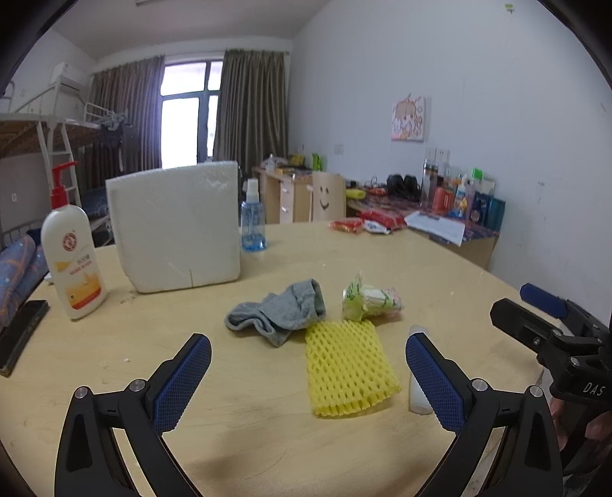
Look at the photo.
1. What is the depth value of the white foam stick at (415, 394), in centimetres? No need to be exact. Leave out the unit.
16
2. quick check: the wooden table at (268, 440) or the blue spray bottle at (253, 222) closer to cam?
wooden table
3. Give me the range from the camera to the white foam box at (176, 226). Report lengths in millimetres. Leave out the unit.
252
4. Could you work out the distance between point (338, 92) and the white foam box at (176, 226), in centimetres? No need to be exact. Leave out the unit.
230
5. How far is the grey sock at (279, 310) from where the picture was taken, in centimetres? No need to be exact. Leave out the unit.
22
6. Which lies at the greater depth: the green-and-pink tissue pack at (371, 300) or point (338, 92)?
point (338, 92)
